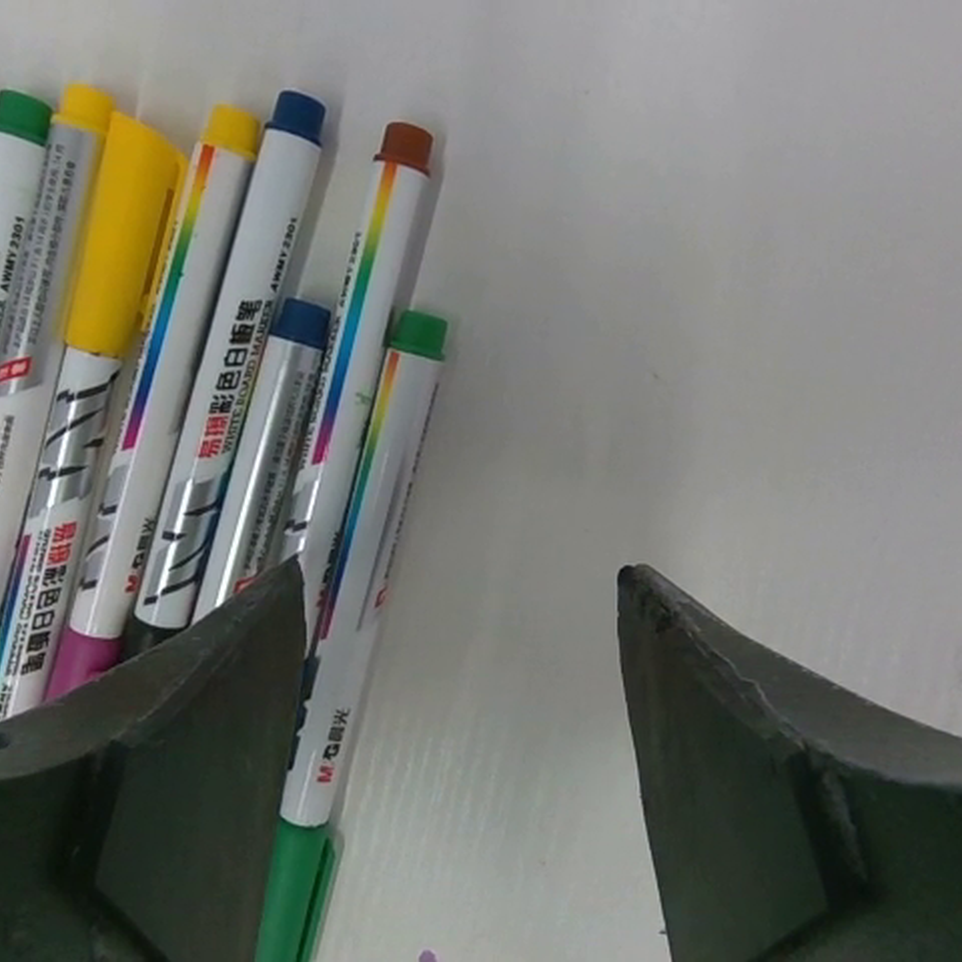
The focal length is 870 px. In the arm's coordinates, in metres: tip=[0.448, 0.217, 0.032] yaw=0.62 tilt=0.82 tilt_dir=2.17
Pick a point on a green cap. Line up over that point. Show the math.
Green cap: at (21, 119)
Where the gripper would land: (458, 563)
Gap right in the picture ≈ -0.077 m
Gap up in the picture ≈ 0.081 m
Picture right, in the arm's axes = (cos(yaw), sin(yaw)) = (cos(0.62), sin(0.62)) = (0.814, 0.581)
Picture up, in the arm's axes = (-sin(yaw), cos(yaw)) = (-0.581, 0.814)
Move = gap right * picture right + gap up * picture up = -0.077 * (0.814, 0.581) + 0.081 * (-0.581, 0.814) = (-0.110, 0.021) m
New position = tip + move = (0.448, 0.217) + (-0.110, 0.021) = (0.338, 0.238) m
Distance to move = sqrt((-0.110)^2 + 0.021^2) = 0.112 m
Lined up to begin with (within 0.02 m)? 0.112 >= 0.02, so no
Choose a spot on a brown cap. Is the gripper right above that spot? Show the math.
Brown cap: at (405, 149)
Where the gripper would land: (458, 563)
Gap right in the picture ≈ -0.010 m
Gap up in the picture ≈ 0.076 m
Picture right, in the arm's axes = (cos(yaw), sin(yaw)) = (cos(0.62), sin(0.62)) = (0.814, 0.581)
Picture up, in the arm's axes = (-sin(yaw), cos(yaw)) = (-0.581, 0.814)
Move = gap right * picture right + gap up * picture up = -0.010 * (0.814, 0.581) + 0.076 * (-0.581, 0.814) = (-0.052, 0.056) m
New position = tip + move = (0.448, 0.217) + (-0.052, 0.056) = (0.396, 0.273) m
Distance to move = sqrt((-0.052)^2 + 0.056^2) = 0.076 m
Lined up (within 0.02 m)? 0.076 >= 0.02, so no
